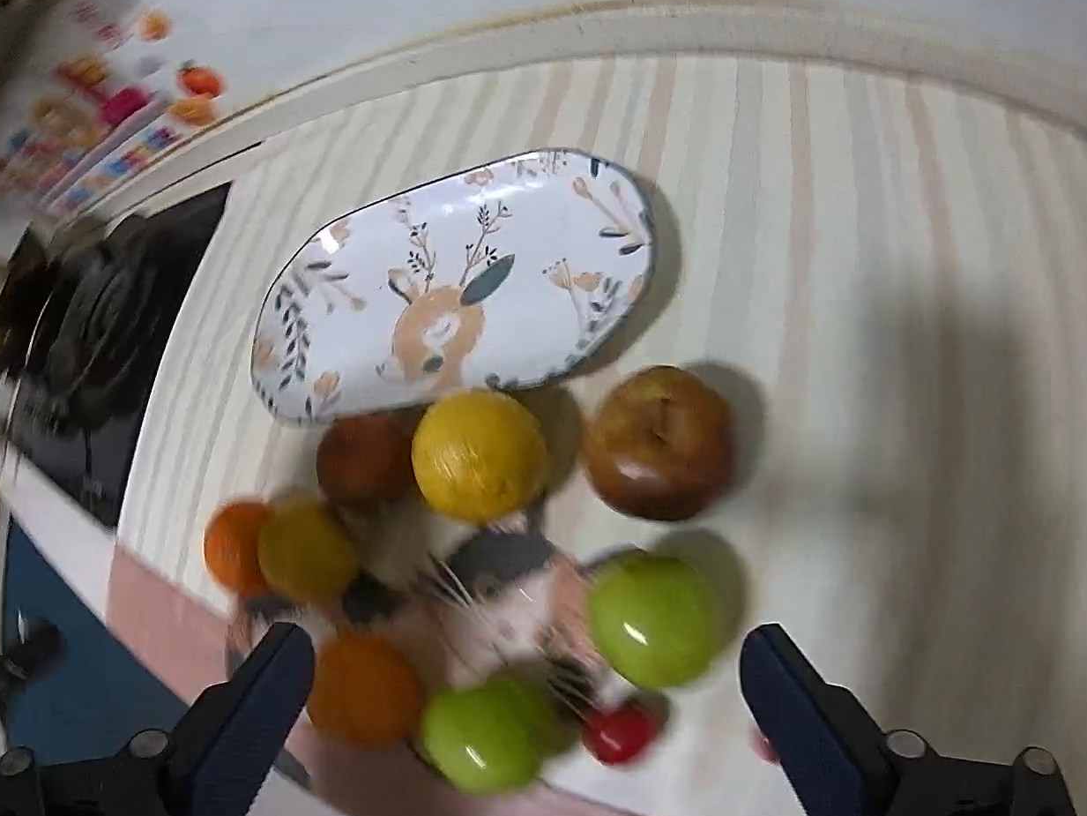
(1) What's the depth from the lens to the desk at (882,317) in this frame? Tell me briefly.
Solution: The camera is separated from the desk by 0.222 meters.
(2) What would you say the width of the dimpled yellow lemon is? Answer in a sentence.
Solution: The estimated width of the dimpled yellow lemon is 0.060 meters.
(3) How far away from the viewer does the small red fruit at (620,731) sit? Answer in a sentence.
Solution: From the look of it, the small red fruit at (620,731) is 0.211 meters from the camera.
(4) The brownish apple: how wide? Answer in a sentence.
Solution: A grasp on the brownish apple requires a jaw opening of about 0.062 meters.
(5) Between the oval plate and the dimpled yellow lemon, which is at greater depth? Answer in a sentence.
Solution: For the oval plate versus the dimpled yellow lemon, the deeper object is the oval plate.
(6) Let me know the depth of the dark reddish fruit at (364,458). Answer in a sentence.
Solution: The distance from the camera to the dark reddish fruit at (364,458) is 0.262 meters.
